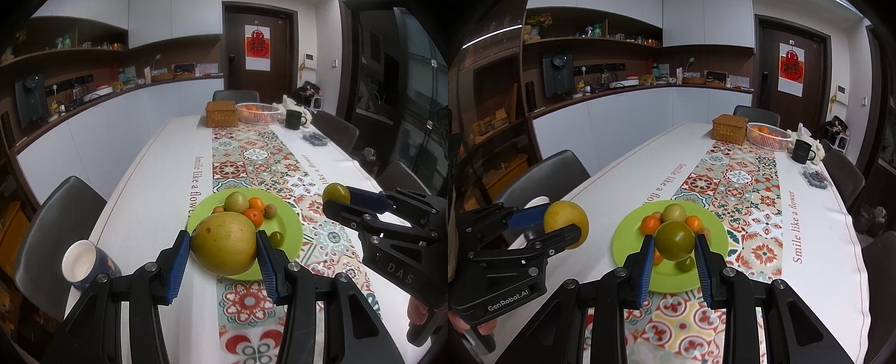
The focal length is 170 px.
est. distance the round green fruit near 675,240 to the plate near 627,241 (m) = 0.24
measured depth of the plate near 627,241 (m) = 0.32
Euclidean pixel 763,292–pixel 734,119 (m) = 0.93
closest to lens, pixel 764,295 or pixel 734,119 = pixel 764,295
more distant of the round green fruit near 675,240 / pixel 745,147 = pixel 745,147
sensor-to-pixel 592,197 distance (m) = 0.46
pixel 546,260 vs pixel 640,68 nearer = pixel 546,260
